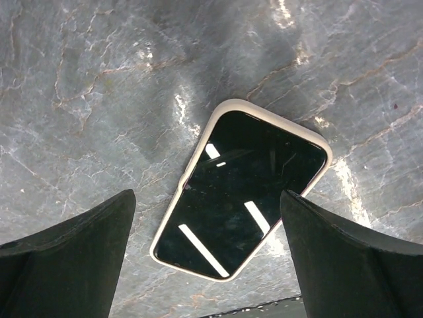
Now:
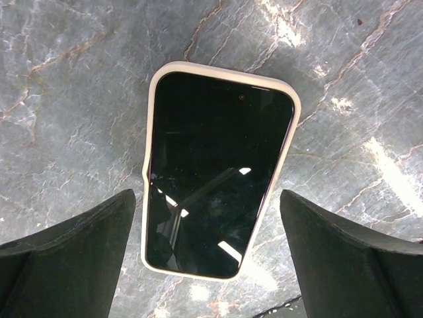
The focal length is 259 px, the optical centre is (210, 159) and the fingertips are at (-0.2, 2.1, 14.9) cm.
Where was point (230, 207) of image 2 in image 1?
[245, 224]
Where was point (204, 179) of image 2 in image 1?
[231, 198]
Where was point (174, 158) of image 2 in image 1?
[211, 177]
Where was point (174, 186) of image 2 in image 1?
[203, 199]
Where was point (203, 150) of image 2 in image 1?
[239, 176]
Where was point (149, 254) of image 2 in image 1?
[157, 247]
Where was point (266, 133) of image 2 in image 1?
[296, 174]
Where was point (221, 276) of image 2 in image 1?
[215, 276]
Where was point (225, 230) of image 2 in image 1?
[233, 242]
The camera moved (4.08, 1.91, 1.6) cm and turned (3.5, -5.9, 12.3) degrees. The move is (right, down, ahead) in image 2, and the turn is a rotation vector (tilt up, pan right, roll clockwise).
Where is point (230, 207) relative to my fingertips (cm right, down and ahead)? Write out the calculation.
Same point in image 1: (245, 224)
Lens distortion: small
With the camera's turn undone = (245, 224) rotated by (-3.5, 5.9, -12.3) degrees = (289, 230)
Shift in x = 289 − 230 = 59 px
Pixels from centre = 289 − 210 = 79 px
Depth = (focal length × move right − pixels from centre × move ahead) ÷ shift = (259 × 4.08 − 79 × 1.6) ÷ 59 = (1056.72 − 126.4) ÷ 59 = 930.32 ÷ 59 = 15.8 cm
Right of the camera = (x − centre x) × depth ÷ focal length = (230 − 210) × 15.8 ÷ 259 = 1.2 cm
Down from the camera = (y − centre y) × depth ÷ focal length = (207 − 159) × 15.8 ÷ 259 = 2.9 cm
Offset = (right, down, depth) − fingertips = (1.2, 2.9, 15.8) − (-0.2, 2.1, 14.9) = (1.4, 0.8, 0.9) cm
Is that point where the fingertips would close? maybe
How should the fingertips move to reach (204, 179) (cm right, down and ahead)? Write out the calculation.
Same point in image 1: (231, 198)
Lens distortion: small
With the camera's turn undone = (231, 198) rotated by (-3.5, 5.9, -12.3) degrees = (268, 207)
Shift in x = 268 − 204 = 64 px
Pixels from centre = 268 − 210 = 58 px
Depth = (focal length × move right − pixels from centre × move ahead) ÷ shift = (259 × 4.08 − 58 × 1.6) ÷ 64 = (1056.72 − 92.8) ÷ 64 = 963.92 ÷ 64 = 15.1 cm
Right of the camera = (x − centre x) × depth ÷ focal length = (204 − 210) × 15.1 ÷ 259 = -0.3 cm
Down from the camera = (y − centre y) × depth ÷ focal length = (179 − 159) × 15.1 ÷ 259 = 1.2 cm
Offset = (right, down, depth) − fingertips = (-0.3, 1.2, 15.1) − (-0.2, 2.1, 14.9) = (-0.1, -0.9, 0.2) cm
Is that point where the fingertips would close? maybe
